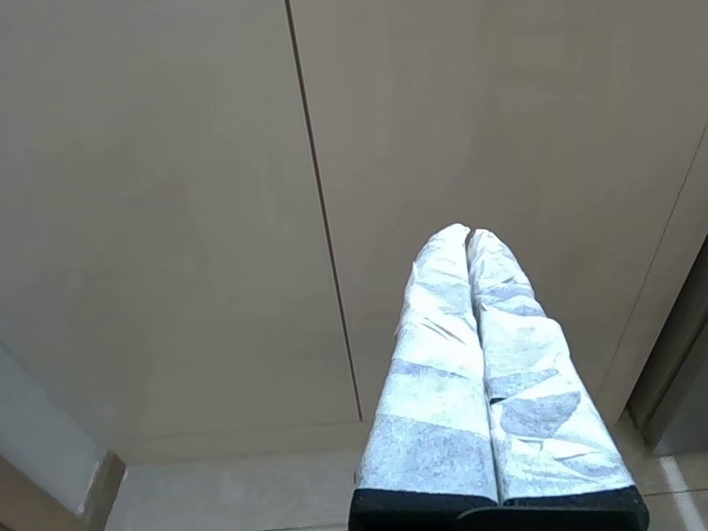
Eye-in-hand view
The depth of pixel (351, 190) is 27 inches.
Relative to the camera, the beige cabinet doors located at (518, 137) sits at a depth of 25 inches.
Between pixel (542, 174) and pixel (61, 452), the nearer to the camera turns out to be pixel (542, 174).
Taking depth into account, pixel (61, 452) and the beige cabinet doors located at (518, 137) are 42 inches apart.
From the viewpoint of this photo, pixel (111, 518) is 46 inches away.
